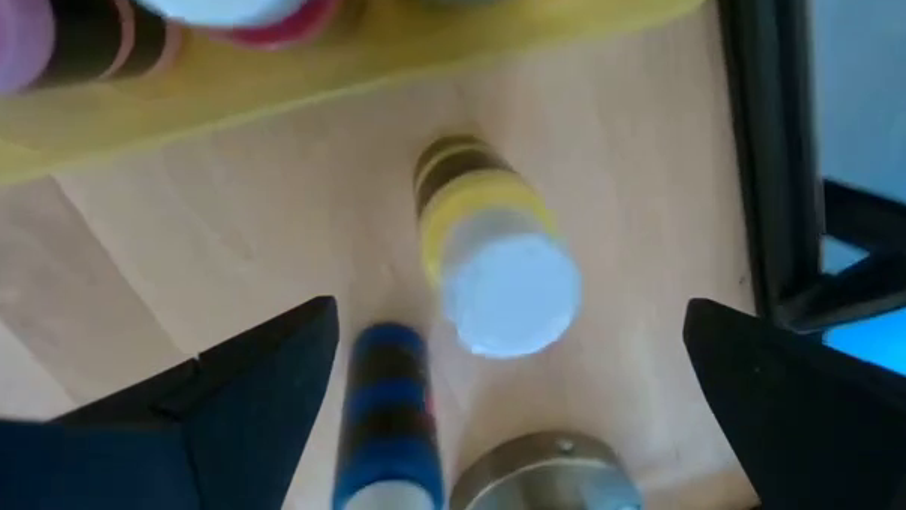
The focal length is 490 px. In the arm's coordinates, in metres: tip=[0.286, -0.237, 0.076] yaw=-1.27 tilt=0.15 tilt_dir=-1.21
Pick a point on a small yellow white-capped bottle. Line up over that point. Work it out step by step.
Small yellow white-capped bottle: at (501, 276)
Spot straight below the gripper: (518, 319)
Error right in the image: about -0.007 m
Error up in the image: about 0.016 m
Image right, in the arm's axes = (cos(yaw), sin(yaw)) = (cos(-1.27), sin(-1.27)) = (0.296, -0.955)
Image up, in the arm's axes = (-sin(yaw), cos(yaw)) = (0.955, 0.296)
Move = error right * image right + error up * image up = -0.007 * (0.296, -0.955) + 0.016 * (0.955, 0.296) = (0.013, 0.011) m
Target = tip + move = (0.286, -0.237) + (0.013, 0.011) = (0.299, -0.226) m
Length of the move = sqrt(0.013^2 + 0.011^2) = 0.017 m
Already lined up (within 0.02 m)? 0.017 < 0.02, so yes
